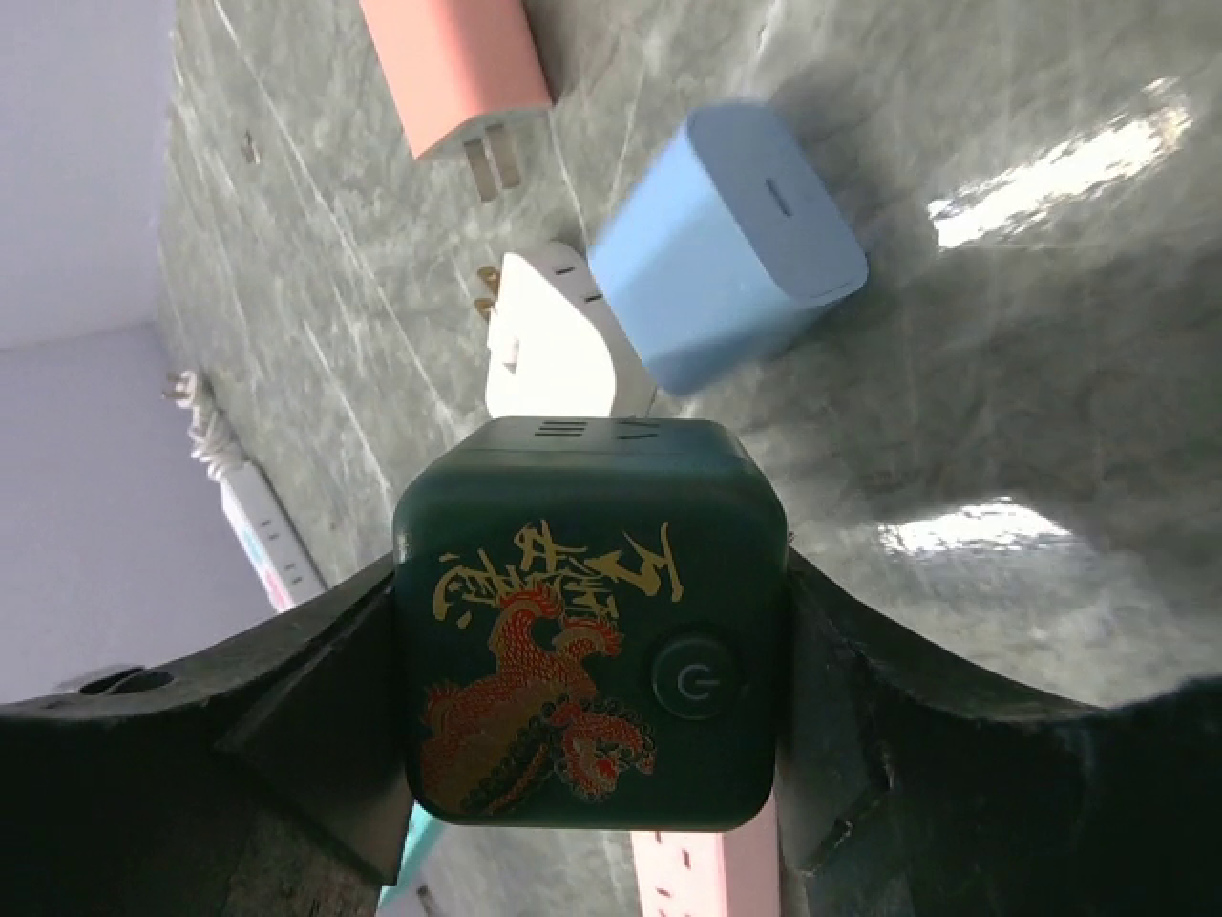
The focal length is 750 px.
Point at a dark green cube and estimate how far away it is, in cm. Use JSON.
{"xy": [583, 574], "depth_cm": 10.3}
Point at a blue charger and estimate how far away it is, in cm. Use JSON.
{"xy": [726, 249], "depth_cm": 13.0}
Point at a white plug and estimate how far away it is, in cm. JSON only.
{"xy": [545, 354], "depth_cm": 20.9}
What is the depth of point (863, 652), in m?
0.085
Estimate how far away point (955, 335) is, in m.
0.135
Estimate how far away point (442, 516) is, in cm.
10.3
